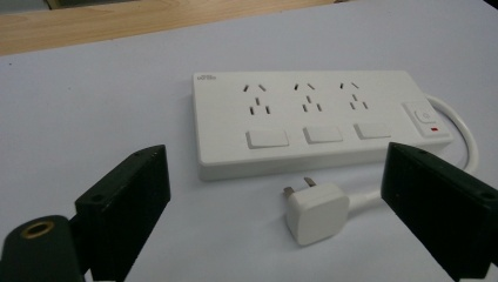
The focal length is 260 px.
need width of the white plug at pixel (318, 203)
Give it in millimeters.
Roughly 39 mm.

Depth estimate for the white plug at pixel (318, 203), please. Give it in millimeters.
Roughly 149 mm.

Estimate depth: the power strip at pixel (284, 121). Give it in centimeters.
Roughly 19.4 cm.

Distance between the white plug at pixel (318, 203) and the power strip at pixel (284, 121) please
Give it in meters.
Roughly 0.070 m.

